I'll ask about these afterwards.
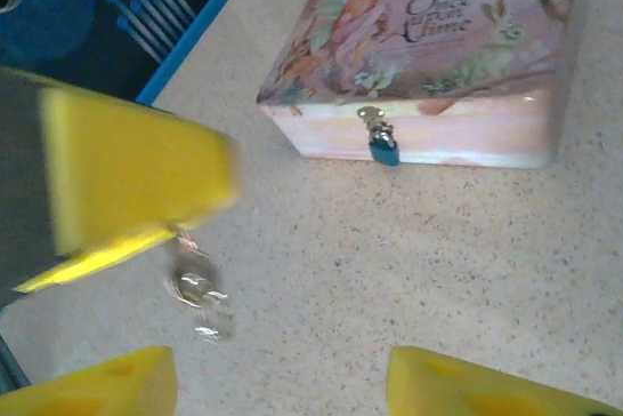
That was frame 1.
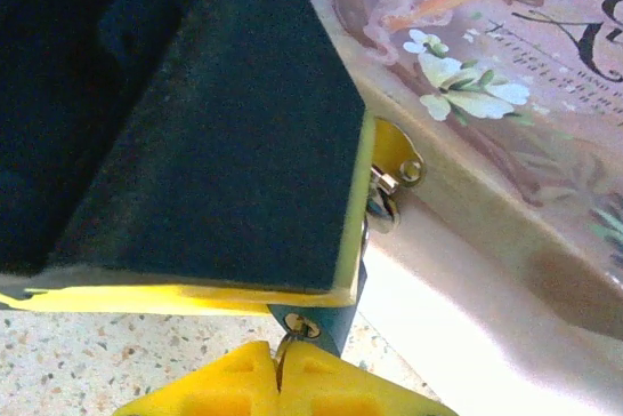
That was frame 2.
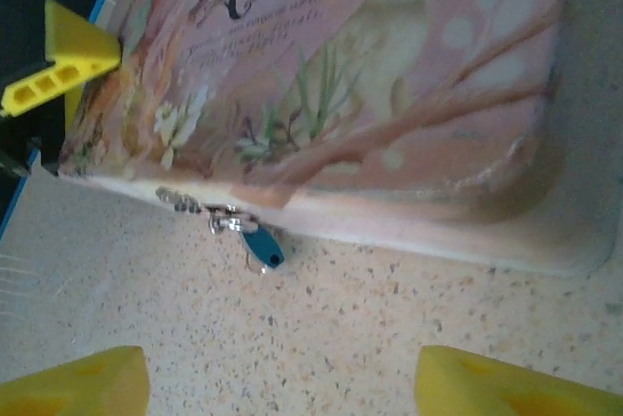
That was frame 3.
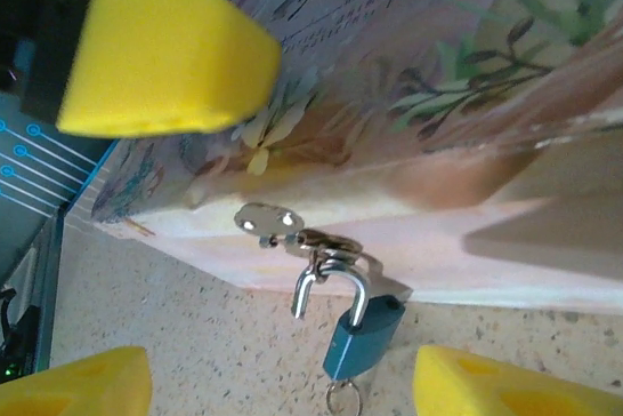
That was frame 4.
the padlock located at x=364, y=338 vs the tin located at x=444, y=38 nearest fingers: padlock
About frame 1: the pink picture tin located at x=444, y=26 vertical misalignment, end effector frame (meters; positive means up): 0.04
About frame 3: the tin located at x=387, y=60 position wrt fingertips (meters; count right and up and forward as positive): [0.02, 0.06, 0.04]
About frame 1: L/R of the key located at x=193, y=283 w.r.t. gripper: left
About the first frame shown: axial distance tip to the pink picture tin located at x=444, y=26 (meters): 0.30
